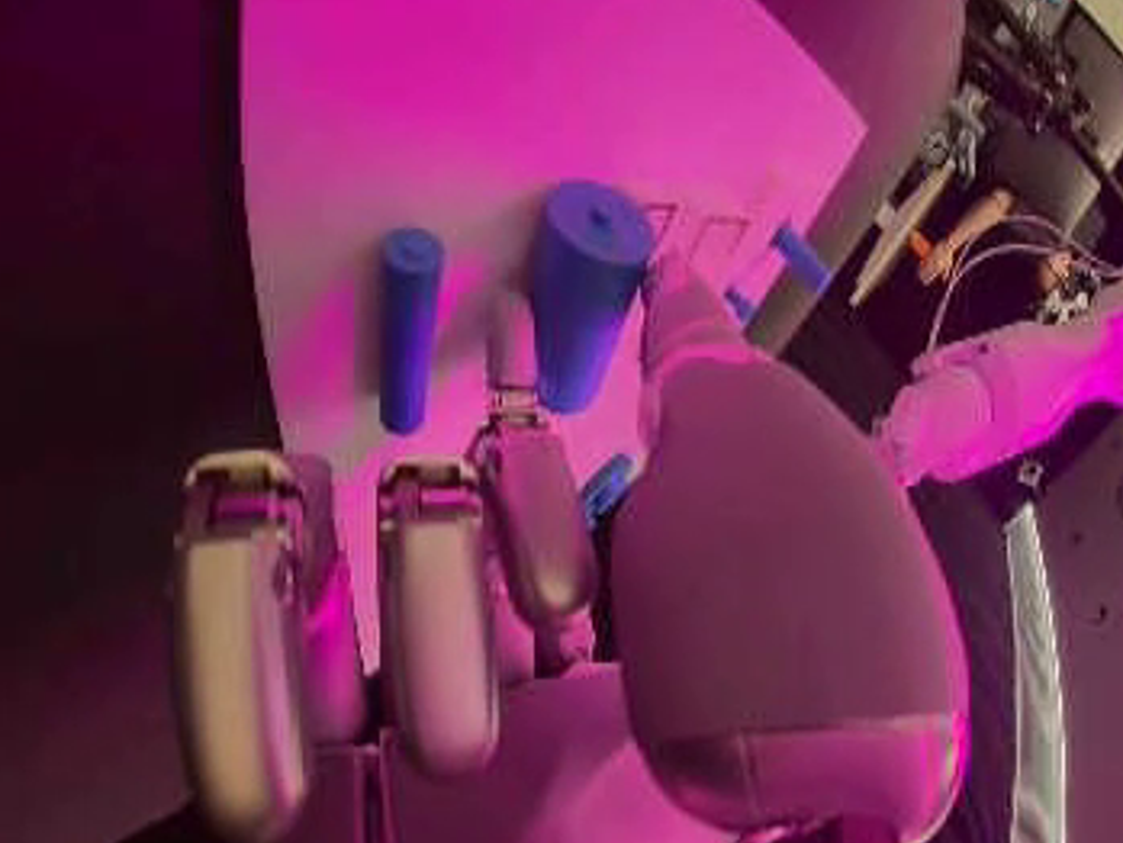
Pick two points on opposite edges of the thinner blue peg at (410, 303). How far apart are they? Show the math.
True span ≈ 4.7 cm
Endpoints: (410, 230), (410, 432)
Span in the image = 432 − 230 = 202 px
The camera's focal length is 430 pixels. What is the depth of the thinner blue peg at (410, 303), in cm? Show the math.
Depth = focal length × true span ÷ span in the image = 430 × 4.7 ÷ 202 = 10.0 cm
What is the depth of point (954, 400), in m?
0.357
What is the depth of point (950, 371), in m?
0.373
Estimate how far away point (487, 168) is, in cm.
10.1
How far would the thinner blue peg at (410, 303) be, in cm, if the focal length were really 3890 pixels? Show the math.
Depth = focal length × true span ÷ span in the image = 3890 × 4.7 ÷ 202 = 90.5 cm
